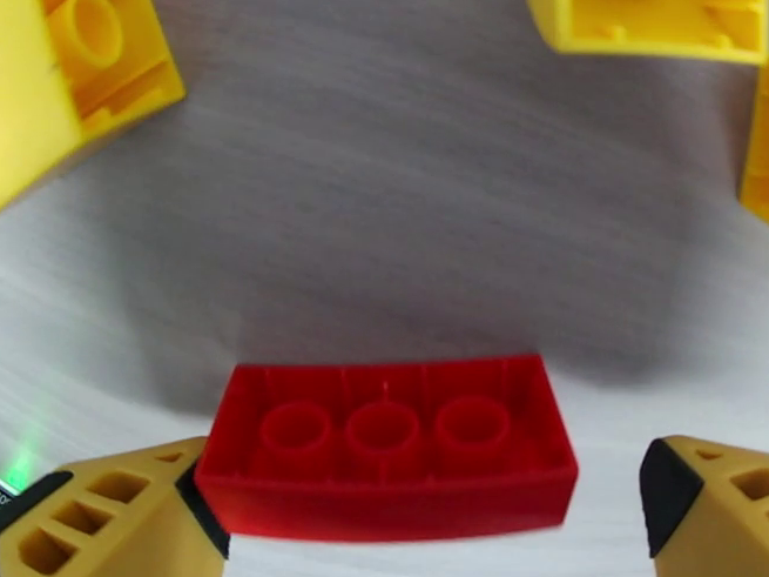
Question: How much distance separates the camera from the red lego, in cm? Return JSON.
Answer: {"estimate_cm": 7}

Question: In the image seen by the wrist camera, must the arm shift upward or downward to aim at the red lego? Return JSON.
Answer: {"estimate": "up"}

